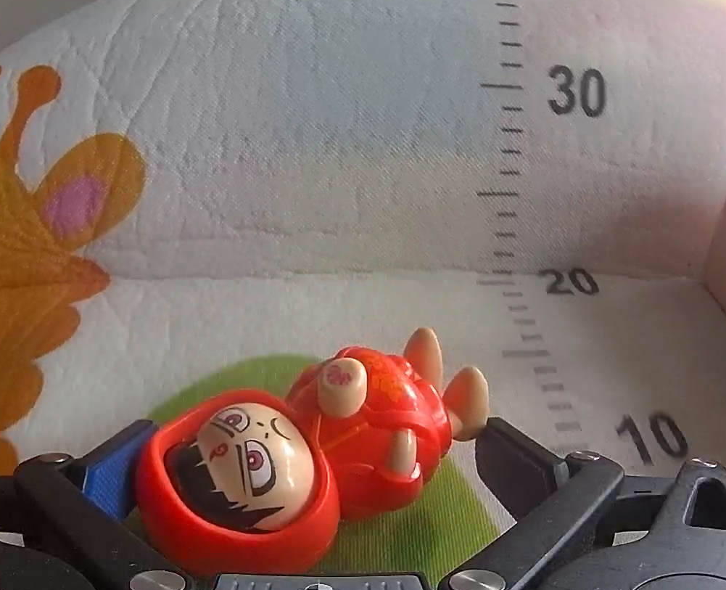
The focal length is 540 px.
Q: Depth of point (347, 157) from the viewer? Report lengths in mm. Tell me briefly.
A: It's roughly 238 mm from the lens.
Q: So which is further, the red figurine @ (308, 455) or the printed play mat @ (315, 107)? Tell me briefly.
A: It's the printed play mat.
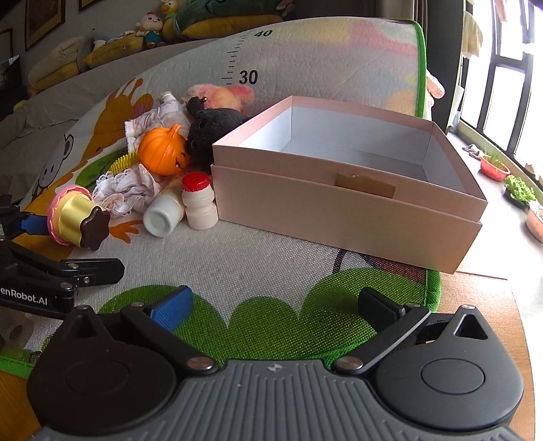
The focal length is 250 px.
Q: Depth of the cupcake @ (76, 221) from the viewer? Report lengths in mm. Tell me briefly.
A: It's roughly 157 mm from the lens.
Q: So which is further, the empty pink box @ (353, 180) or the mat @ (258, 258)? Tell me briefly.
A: It's the mat.
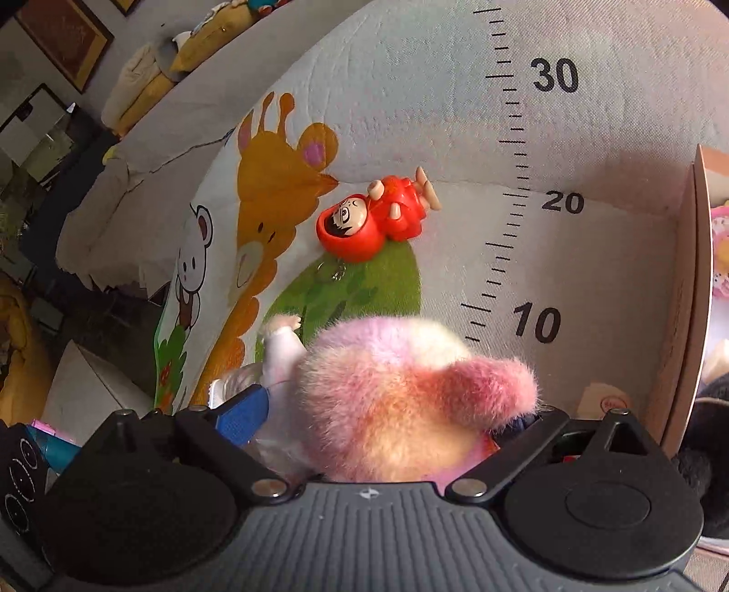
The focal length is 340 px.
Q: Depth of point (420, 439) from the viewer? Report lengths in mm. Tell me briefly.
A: It's roughly 99 mm from the lens.
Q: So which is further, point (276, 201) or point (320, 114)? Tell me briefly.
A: It's point (276, 201).
